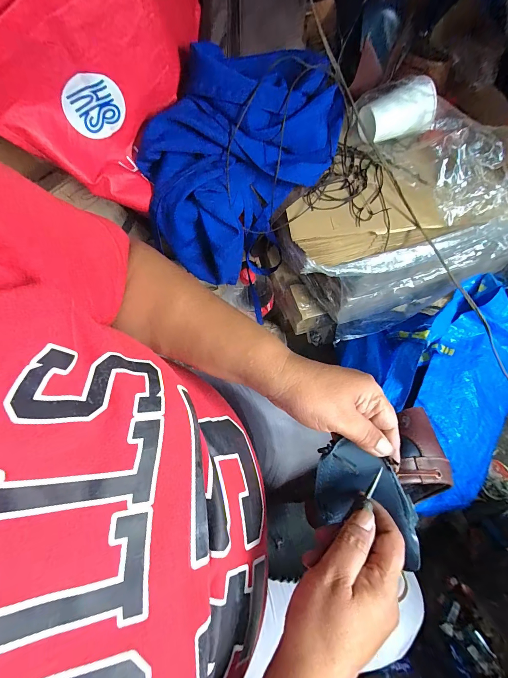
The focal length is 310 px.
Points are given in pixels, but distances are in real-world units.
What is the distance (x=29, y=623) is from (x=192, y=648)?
0.272ft

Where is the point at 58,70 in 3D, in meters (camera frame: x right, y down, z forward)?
(-0.187, -0.256, 0.297)

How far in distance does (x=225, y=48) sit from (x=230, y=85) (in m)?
0.135

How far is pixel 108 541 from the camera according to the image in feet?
0.495

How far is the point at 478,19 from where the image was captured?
1.446 feet

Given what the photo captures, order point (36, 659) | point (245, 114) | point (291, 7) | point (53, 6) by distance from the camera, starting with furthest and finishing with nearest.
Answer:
point (291, 7), point (245, 114), point (53, 6), point (36, 659)

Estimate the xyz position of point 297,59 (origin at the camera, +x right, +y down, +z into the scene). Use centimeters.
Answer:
(5.3, -33.8, 37.6)

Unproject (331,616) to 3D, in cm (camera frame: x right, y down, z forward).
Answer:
(5.0, 17.7, 19.8)

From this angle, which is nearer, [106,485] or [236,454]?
[106,485]

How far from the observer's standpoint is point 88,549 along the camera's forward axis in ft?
0.474

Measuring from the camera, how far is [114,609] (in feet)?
0.467

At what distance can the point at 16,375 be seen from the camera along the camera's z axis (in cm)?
14.2

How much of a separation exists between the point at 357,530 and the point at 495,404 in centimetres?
53.1

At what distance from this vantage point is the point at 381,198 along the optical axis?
0.457m

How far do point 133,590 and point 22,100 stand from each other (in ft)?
1.345

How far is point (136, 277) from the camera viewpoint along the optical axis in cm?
27.7

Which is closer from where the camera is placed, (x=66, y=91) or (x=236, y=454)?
(x=236, y=454)

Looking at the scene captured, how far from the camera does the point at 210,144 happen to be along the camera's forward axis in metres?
0.392

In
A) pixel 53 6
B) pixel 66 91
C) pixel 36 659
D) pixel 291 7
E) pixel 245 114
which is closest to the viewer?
pixel 36 659

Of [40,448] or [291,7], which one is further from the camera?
[291,7]

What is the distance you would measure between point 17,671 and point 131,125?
0.471 metres

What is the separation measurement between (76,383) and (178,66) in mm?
434

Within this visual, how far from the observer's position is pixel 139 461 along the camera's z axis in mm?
171
